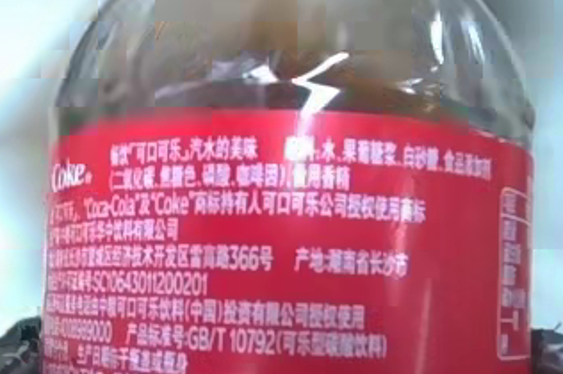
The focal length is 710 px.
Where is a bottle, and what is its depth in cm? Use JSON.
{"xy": [285, 339], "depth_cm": 6.5}
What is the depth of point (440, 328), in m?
0.068
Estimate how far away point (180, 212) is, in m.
0.067
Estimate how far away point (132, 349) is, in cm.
6.9
